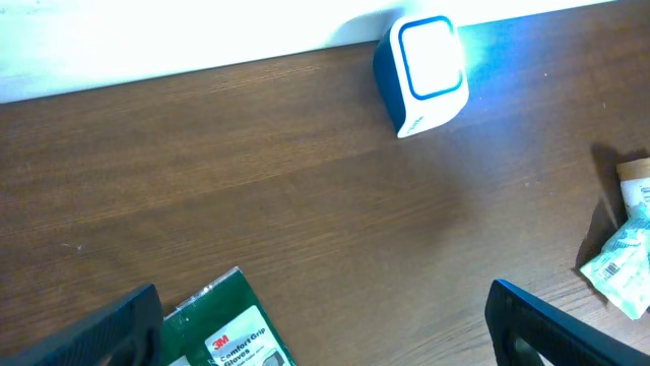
Question: Point the gripper at the packet at (217,331): going by the camera picture, up or down?
Answer: down

Question: Estimate how much forward motion is left before the fingertips draw even with the packet at (217,331). I need it in mm. Digits only.
Answer: 165

Question: How far apart sideways are the gripper tips and the packet at (217,331), and in what direction? I need it in mm. Digits only. Use signs: + is right.
Answer: -111

